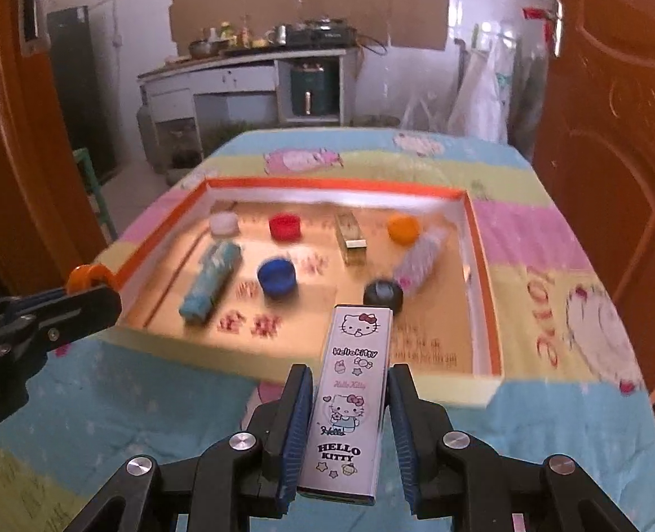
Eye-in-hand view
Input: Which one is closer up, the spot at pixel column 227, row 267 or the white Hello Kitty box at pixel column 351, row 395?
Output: The white Hello Kitty box at pixel column 351, row 395
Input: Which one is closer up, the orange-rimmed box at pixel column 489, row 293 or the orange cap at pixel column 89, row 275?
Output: The orange cap
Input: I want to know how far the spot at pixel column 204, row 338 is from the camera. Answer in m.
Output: 0.244 metres
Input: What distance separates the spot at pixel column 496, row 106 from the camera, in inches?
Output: 46.7 inches
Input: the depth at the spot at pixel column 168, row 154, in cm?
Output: 198.2 centimetres
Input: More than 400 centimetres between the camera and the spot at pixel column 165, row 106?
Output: Nope
